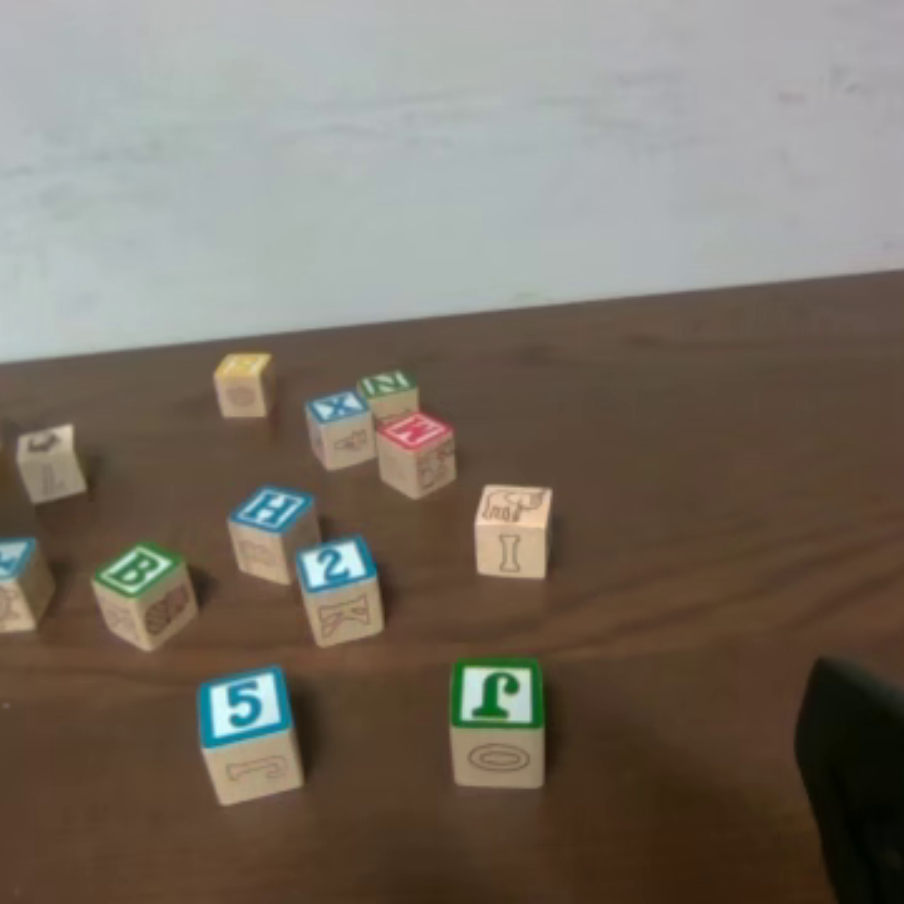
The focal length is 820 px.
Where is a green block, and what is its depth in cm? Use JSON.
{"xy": [495, 686], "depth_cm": 27.2}
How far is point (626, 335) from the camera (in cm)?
55.9
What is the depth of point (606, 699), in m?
0.300
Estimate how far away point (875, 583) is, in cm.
33.6
